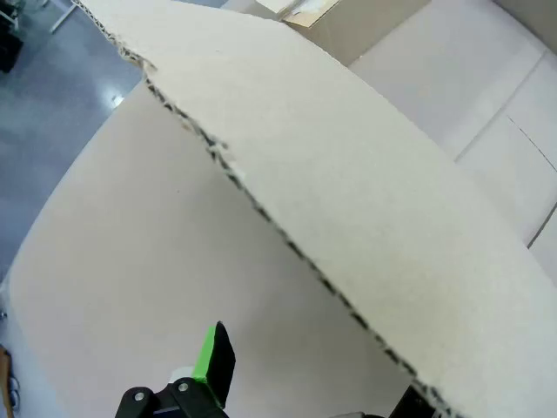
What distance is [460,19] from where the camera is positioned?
23.4cm

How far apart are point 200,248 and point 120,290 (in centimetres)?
10.4

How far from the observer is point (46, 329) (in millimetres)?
311

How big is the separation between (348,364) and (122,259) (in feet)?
0.761

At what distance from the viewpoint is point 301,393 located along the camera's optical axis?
0.755ft

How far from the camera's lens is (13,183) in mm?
1654

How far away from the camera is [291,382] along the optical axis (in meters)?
0.234

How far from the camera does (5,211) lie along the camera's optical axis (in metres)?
1.647

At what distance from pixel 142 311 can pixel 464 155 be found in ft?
1.051

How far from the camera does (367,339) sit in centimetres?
22.5

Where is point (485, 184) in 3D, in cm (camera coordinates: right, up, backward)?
(16.9, 2.2, -21.5)

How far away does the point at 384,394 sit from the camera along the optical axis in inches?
8.43

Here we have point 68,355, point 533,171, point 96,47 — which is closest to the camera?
point 533,171

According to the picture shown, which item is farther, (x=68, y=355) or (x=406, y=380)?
(x=68, y=355)

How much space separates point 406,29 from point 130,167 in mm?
306

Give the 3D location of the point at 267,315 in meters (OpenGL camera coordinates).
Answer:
(-0.007, -0.084, -0.246)

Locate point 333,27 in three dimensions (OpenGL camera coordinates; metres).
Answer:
(0.042, 0.135, -0.201)

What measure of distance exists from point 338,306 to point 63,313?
31.6 cm

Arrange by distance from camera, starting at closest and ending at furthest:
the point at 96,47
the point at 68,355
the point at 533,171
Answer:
the point at 533,171, the point at 68,355, the point at 96,47

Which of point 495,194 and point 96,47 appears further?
point 96,47

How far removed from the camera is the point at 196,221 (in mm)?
272

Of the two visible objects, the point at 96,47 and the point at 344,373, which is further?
the point at 96,47

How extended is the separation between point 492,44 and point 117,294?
45.1 centimetres
